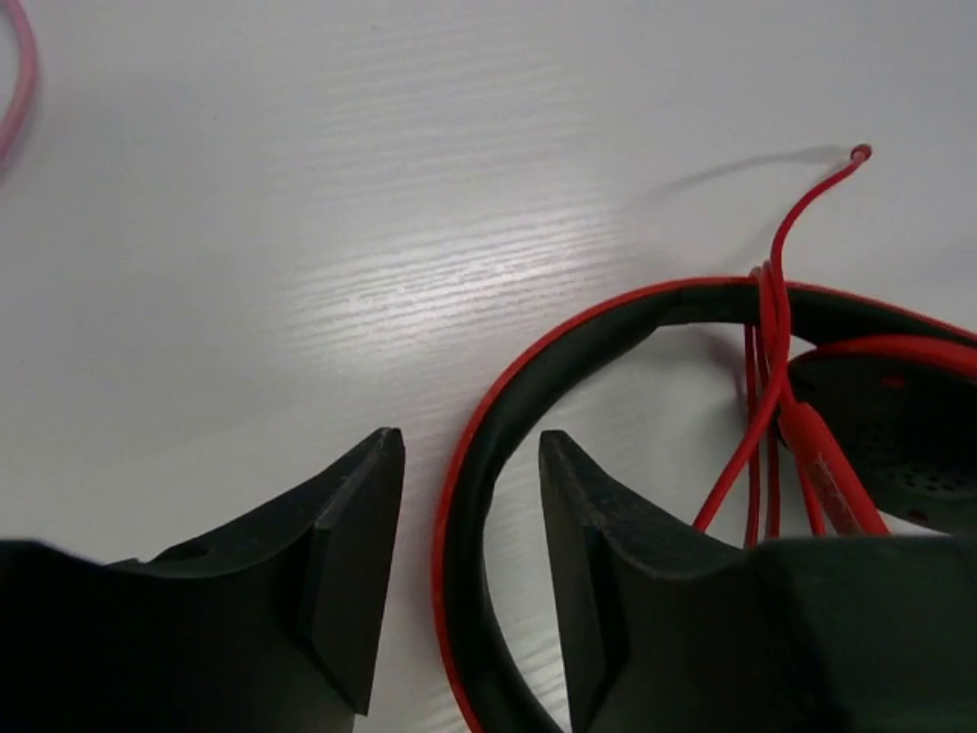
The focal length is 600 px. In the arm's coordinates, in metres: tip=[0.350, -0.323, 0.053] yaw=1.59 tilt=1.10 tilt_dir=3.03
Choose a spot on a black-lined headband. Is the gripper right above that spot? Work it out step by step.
Black-lined headband: pixel (503, 419)
Where the gripper would land: (454, 446)
Offset right in the image: about 0.013 m
Offset up in the image: about 0.008 m
Image right, in the arm's axes = (cos(yaw), sin(yaw)) = (cos(1.59), sin(1.59)) = (-0.019, 1.000)
Image up, in the arm's axes = (-sin(yaw), cos(yaw)) = (-1.000, -0.019)
Move = offset right * image right + offset up * image up = 0.013 * (-0.019, 1.000) + 0.008 * (-1.000, -0.019) = (-0.008, 0.013) m
New position = tip + move = (0.350, -0.323) + (-0.008, 0.013) = (0.342, -0.310) m
Length of the move = sqrt((-0.008)^2 + 0.013^2) = 0.015 m
Lined up (within 0.02 m)? 0.015 < 0.02, so yes
